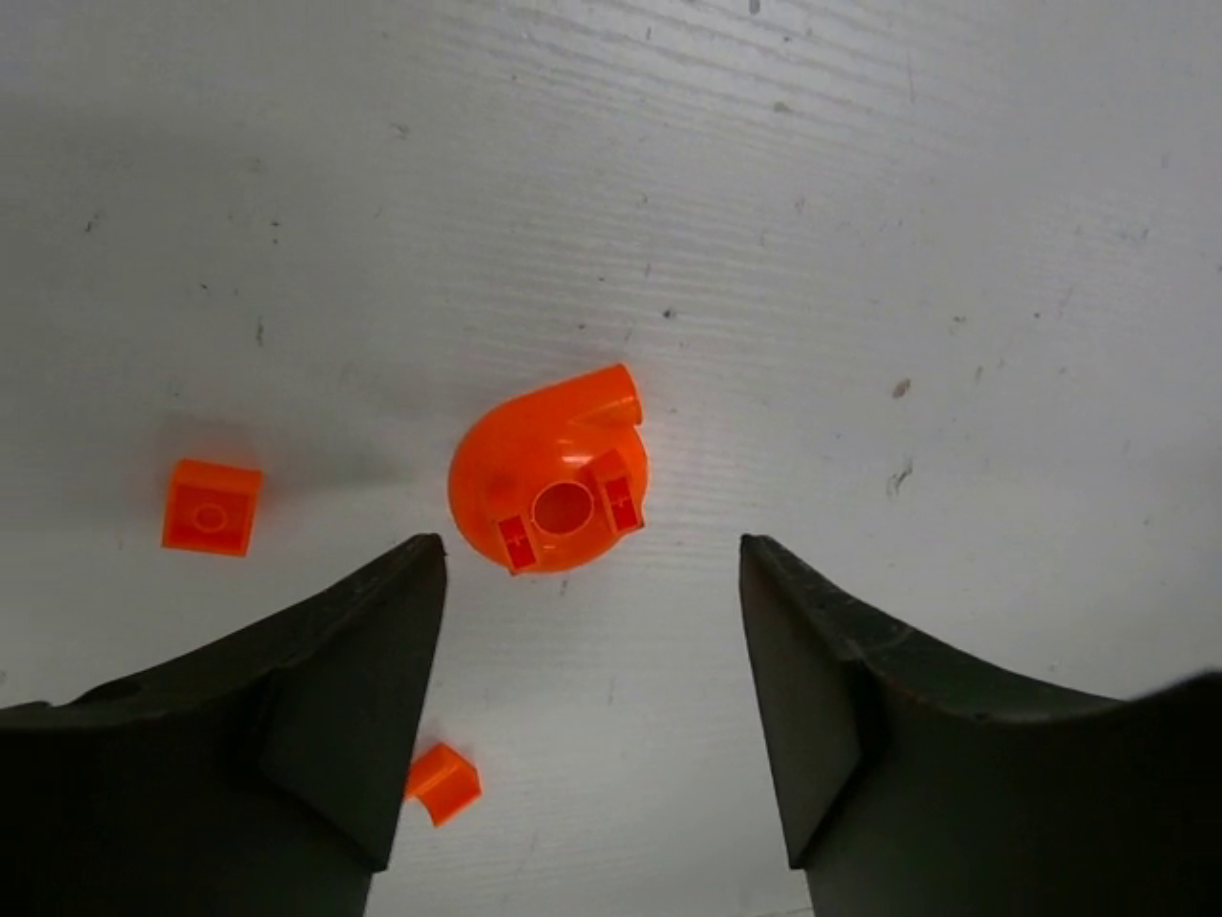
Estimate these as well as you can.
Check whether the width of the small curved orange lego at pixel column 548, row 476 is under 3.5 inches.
yes
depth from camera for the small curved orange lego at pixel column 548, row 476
6.4 inches
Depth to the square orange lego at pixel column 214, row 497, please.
5.8 inches
